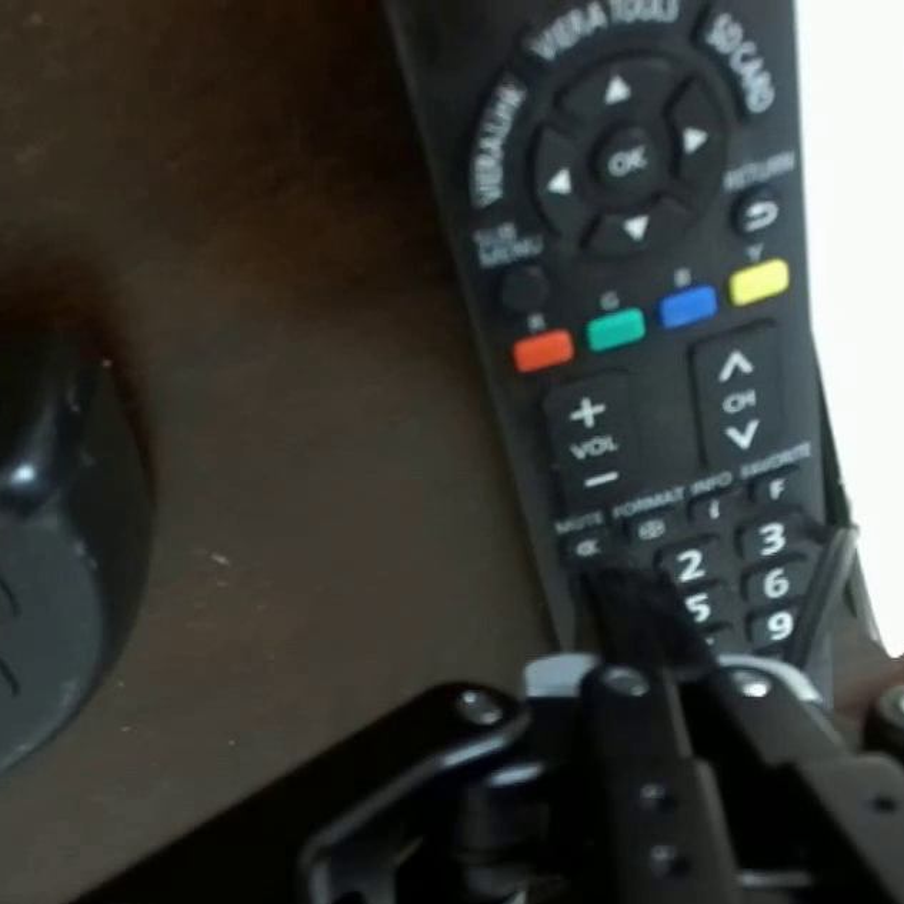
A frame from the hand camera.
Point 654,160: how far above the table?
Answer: 1.0 in
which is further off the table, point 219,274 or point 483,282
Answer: point 483,282
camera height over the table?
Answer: 6.1 in
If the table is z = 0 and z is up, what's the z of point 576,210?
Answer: 1.0 in
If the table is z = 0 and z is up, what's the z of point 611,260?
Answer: 1.0 in
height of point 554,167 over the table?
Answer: 1.0 in
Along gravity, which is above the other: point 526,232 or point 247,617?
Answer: point 526,232
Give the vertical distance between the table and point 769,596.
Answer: 1.0 in
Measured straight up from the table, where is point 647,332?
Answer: 1.0 in
